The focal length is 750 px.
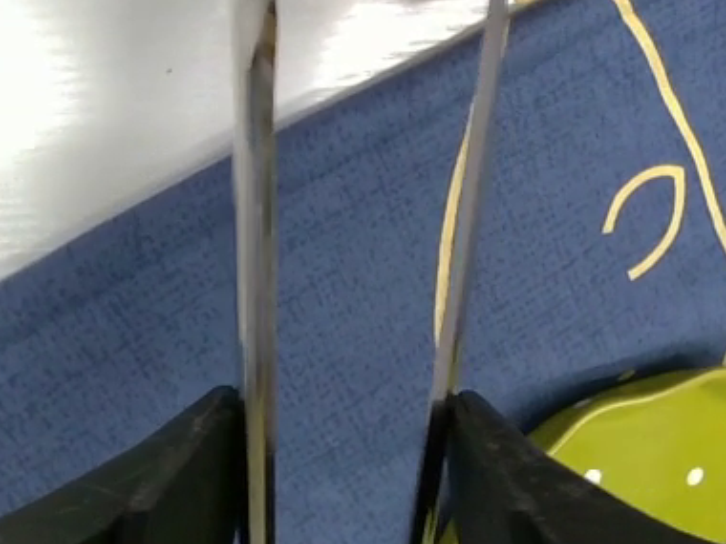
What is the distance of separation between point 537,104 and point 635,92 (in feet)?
0.112

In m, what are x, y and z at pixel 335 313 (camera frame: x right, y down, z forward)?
(-0.008, 0.012, 0.219)

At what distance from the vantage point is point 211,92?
196 millimetres

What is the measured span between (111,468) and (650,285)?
20.2 cm

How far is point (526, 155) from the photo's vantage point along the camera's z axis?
22.4 centimetres

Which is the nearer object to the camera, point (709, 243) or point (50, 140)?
point (50, 140)

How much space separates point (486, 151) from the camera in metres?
0.215

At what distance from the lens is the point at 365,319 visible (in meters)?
0.222

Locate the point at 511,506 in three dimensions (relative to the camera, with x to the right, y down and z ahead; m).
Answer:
(0.017, 0.027, 0.083)

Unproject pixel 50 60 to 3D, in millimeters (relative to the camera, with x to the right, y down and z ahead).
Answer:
(-75, -51, 182)

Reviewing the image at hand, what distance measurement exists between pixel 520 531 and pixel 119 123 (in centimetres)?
15.3

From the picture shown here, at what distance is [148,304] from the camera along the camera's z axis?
0.653 ft

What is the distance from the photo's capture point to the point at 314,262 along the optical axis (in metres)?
0.212

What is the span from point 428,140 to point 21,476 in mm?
144

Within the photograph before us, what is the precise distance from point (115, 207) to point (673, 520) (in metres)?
0.230

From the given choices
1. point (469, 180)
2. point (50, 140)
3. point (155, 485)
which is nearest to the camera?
point (155, 485)

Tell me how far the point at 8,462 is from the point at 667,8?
0.740 ft

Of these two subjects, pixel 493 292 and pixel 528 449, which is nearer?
pixel 528 449

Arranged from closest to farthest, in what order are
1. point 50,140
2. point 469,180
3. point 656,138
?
point 50,140 → point 469,180 → point 656,138

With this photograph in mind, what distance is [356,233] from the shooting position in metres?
0.214

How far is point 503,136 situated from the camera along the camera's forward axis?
0.219m

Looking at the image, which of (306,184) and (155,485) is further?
(306,184)

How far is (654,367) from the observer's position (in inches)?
10.04
